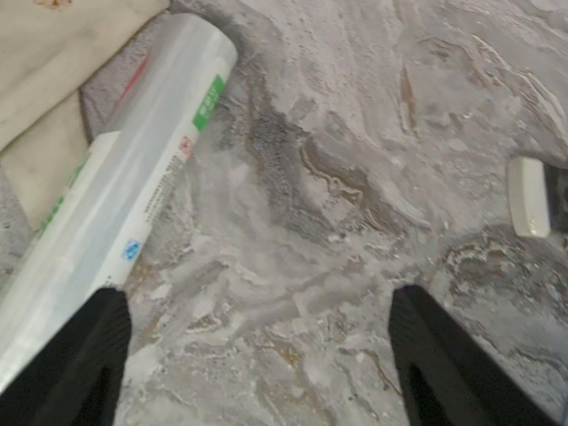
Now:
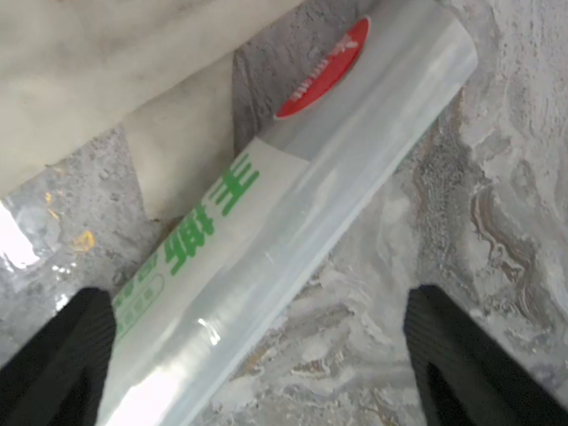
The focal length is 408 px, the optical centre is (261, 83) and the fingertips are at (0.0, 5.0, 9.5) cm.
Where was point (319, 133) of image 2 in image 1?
[136, 120]
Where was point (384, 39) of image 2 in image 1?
[170, 48]
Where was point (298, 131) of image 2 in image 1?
[120, 121]
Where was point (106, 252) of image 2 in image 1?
[6, 270]
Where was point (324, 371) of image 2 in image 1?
[216, 323]
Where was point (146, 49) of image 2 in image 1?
[5, 104]
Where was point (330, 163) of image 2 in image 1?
[144, 136]
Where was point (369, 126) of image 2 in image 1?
[169, 104]
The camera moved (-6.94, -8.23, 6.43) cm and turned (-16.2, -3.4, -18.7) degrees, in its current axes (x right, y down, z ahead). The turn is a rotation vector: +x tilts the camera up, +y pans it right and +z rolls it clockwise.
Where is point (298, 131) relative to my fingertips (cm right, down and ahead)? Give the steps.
In image 1: (120, 121)
Lens distortion: small
Corrected for the turn = (120, 121) rotated by (16.2, 3.4, 18.7) degrees = (157, -37)
Shift in y = -37 - 131 = -168 px
Pixels from centre = -37 - 83 = -120 px
Depth = (focal length · move down - pixels from centre · move ahead) / shift = (408 · (-8.23) - (-120) · 6.43) / (-168) = (-3357.84 - (-771.6)) / (-168) = -2586.24 / (-168) = 15.4 cm
Right of the camera = (x - centre x) · depth / focal length = (298 - 261) · 15.4 / 408 = 1.4 cm
Down from the camera = (y - centre y) · depth / focal length = (131 - 83) · 15.4 / 408 = 1.8 cm
From the fingertips = (right, down, depth) - fingertips = (1.4, 1.8, 15.4) - (0.0, 5.0, 9.5) = (1.4, -3.2, 5.9) cm
Would the fingertips close on that exact spot? no
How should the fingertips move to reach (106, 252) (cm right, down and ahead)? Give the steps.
In image 1: (6, 270)
Lens distortion: small
Corrected for the turn = (6, 270) rotated by (16.2, 3.4, 18.7) degrees = (27, 64)
Shift in y = 64 - 252 = -188 px
Pixels from centre = 64 - 83 = -19 px
Depth = (focal length · move down - pixels from centre · move ahead) / shift = (408 · (-8.23) - (-19) · 6.43) / (-188) = (-3357.84 - (-122.17)) / (-188) = -3235.67 / (-188) = 17.2 cm
Right of the camera ≈ -6.5 cm
Down from the camera ≈ 6.7 cm
From the fingertips = (right, down, depth) - fingertips = (-6.5, 6.7, 17.2) - (0.0, 5.0, 9.5) = (-6.5, 1.7, 7.7) cm
Would the fingertips close on that exact spot? no
